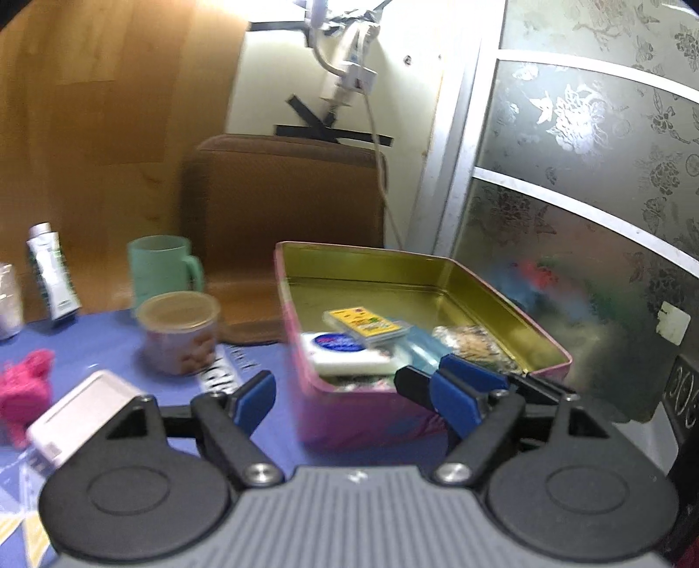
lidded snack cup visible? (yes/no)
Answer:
yes
